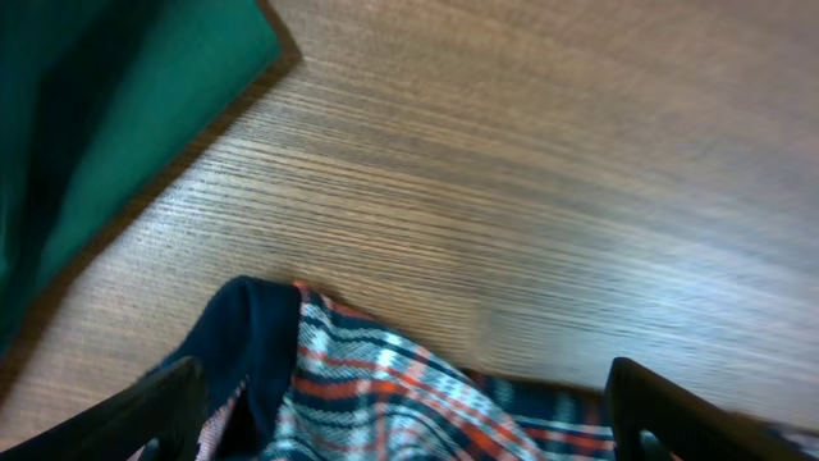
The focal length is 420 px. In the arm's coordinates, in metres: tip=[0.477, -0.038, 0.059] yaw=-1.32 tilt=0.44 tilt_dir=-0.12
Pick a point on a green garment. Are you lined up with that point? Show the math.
Green garment: pixel (123, 71)
Spot straight below the gripper: (378, 309)
Offset right in the picture ~ -0.079 m
Offset up in the picture ~ 0.080 m
Picture right, in the arm's axes = (cos(yaw), sin(yaw)) = (cos(-1.32), sin(-1.32)) = (0.248, -0.969)
Picture up, in the arm's axes = (-sin(yaw), cos(yaw)) = (0.969, 0.248)
Move = offset right * picture right + offset up * picture up = -0.079 * (0.248, -0.969) + 0.080 * (0.969, 0.248) = (0.058, 0.096) m
New position = tip + move = (0.477, -0.038) + (0.058, 0.096) = (0.535, 0.058) m
Distance to move = sqrt(0.058**2 + 0.096**2) = 0.112 m
Lined up (within 0.02 m)? 0.112 >= 0.02, so no
